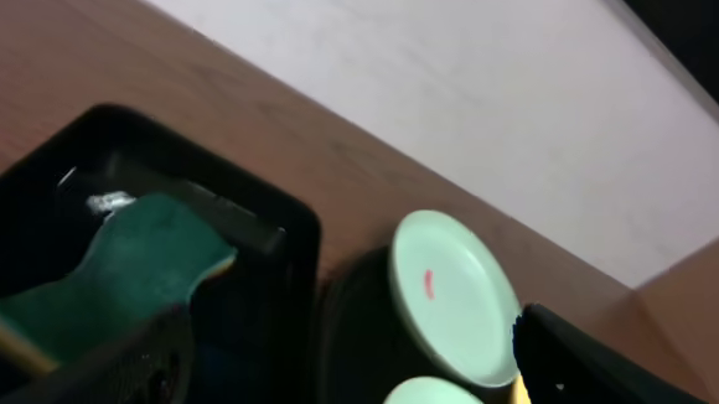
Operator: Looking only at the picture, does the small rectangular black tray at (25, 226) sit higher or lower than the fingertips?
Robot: higher
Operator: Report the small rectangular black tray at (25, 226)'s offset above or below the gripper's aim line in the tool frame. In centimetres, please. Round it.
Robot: 5 cm down
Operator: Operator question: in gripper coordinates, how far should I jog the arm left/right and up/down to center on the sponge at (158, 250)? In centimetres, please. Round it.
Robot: 12 cm to the left, then 7 cm down
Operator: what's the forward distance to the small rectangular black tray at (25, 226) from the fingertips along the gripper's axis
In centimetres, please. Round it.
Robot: ~12 cm
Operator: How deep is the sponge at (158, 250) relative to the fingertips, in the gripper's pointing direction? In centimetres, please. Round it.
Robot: ~12 cm
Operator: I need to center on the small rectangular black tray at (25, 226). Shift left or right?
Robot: left
